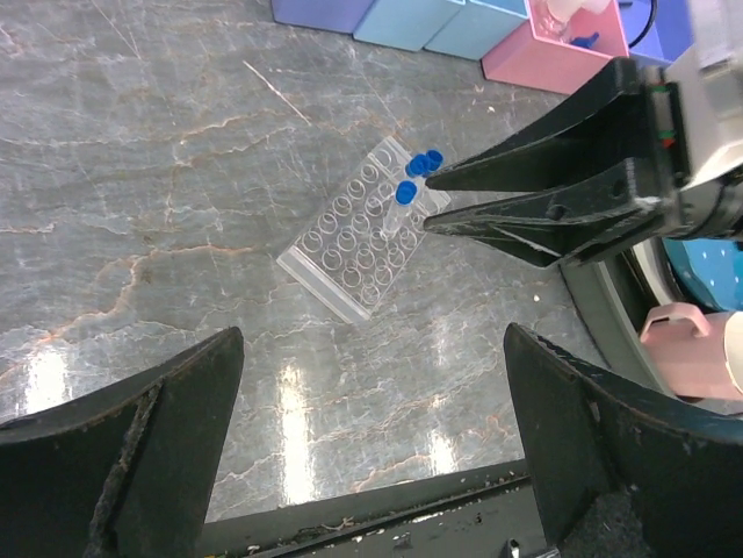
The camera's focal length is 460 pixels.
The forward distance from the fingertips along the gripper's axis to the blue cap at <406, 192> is 15.4 centimeters.
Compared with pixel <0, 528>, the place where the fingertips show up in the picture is higher.
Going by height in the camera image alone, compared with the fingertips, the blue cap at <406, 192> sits higher.
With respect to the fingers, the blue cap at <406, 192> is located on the right.
